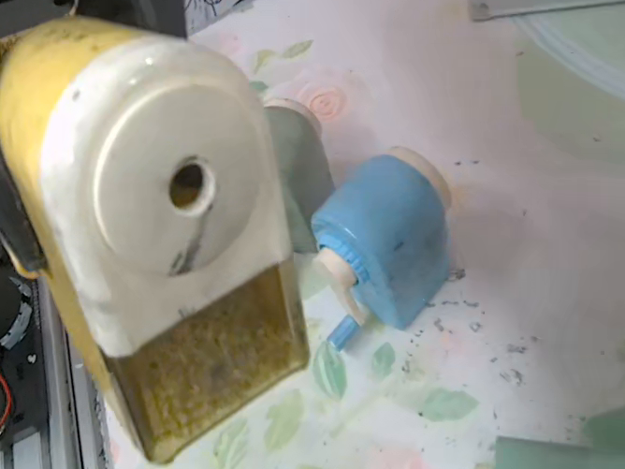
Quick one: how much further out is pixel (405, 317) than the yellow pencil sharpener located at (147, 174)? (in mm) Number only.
285
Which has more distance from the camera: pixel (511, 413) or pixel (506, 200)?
pixel (506, 200)
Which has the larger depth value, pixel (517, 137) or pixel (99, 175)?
pixel (517, 137)
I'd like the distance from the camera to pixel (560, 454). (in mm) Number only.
275
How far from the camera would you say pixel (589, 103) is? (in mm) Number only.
462
